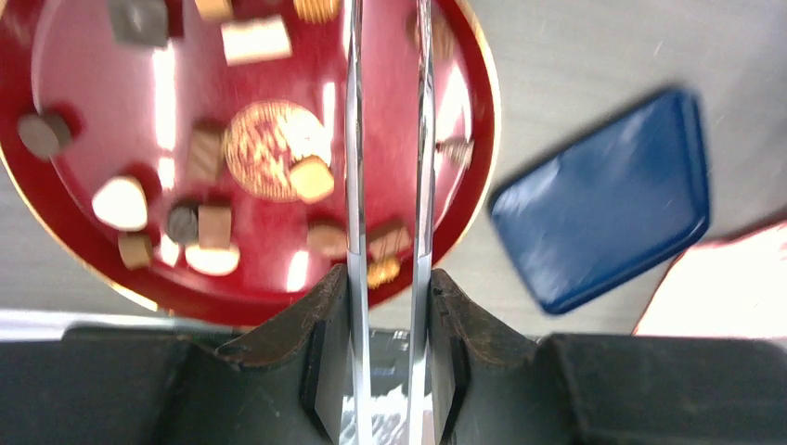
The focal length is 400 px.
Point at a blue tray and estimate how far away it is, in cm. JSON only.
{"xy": [605, 210], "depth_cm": 36.7}
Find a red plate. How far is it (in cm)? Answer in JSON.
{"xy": [132, 95], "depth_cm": 24.4}
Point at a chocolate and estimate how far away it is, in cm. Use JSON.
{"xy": [45, 132], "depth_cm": 22.9}
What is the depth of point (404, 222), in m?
0.326
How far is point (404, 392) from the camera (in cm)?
46.4
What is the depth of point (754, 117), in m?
0.343
